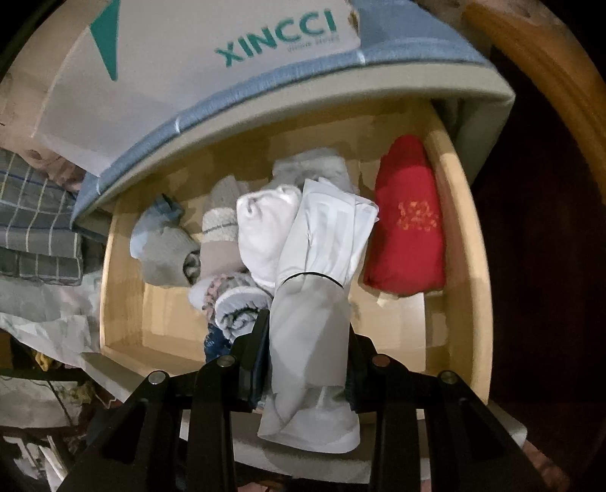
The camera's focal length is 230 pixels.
> Estimate depth: the wooden drawer at (460, 211).
1) 2.5 inches
2) 5.1 inches
2
> the surface at (412, 190) or the surface at (346, 260) nearer to camera
1) the surface at (412, 190)
2) the surface at (346, 260)
2
> is the surface at (191, 121) more distant from the lens than the surface at (397, 370)
1) Yes
2) No
1
> For this image, is the camera closer to the surface at (432, 350) or not, when compared with the surface at (438, 246)?
1) Yes
2) No
2
> Given 9 inches, is the surface at (397, 155) nearer the camera than that?
1) Yes
2) No
1
> Judging from the image, how far is the surface at (438, 246) from the surface at (346, 260)?
1) 3.4 inches
2) 1.1 inches
3) 2.4 inches
4) 1.6 inches
1
